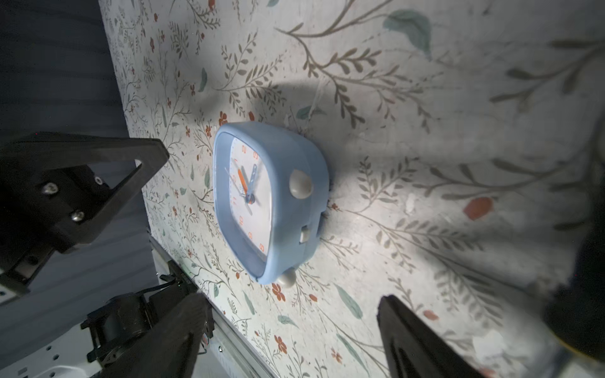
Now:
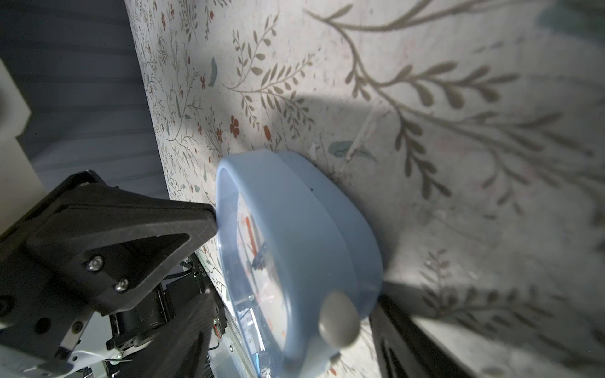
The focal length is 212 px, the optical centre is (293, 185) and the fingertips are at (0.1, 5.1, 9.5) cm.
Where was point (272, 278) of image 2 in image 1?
[259, 202]
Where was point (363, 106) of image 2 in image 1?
[315, 81]
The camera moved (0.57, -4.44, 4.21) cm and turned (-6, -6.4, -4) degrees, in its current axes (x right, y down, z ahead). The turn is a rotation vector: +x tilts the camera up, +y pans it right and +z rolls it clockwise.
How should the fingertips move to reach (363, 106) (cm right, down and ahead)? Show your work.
In image 1: (315, 81)
Lens distortion: small, but non-square pixels can throw off triangulation
Depth by eye ≈ 8.2 cm
Right of the camera ≈ 2.7 cm
Down from the camera ≈ -2.9 cm
From the fingertips = (right, down, depth) - fingertips = (2.7, -2.9, 8.2) - (0.1, 5.1, 9.5) = (2.6, -8.0, -1.3) cm
Is that point where the fingertips would close? no
